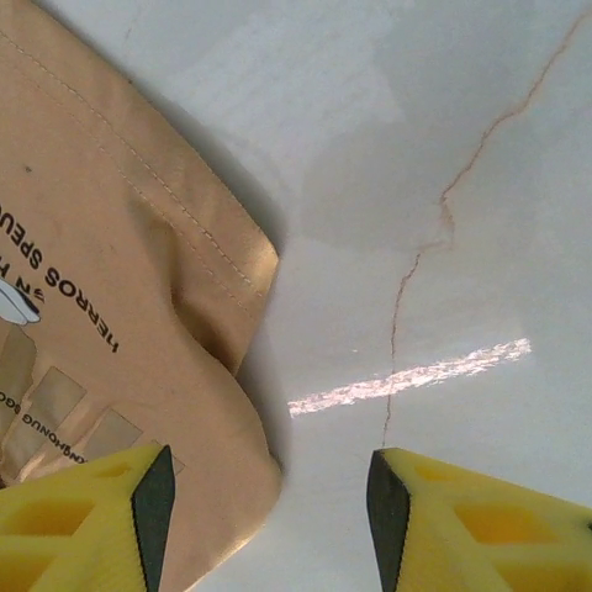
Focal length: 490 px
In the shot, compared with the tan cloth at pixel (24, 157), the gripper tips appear lower.
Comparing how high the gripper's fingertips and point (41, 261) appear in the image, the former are lower.
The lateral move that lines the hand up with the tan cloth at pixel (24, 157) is 8 cm left.
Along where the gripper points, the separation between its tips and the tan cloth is 9 cm.
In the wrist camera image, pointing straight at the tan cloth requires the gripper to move up.
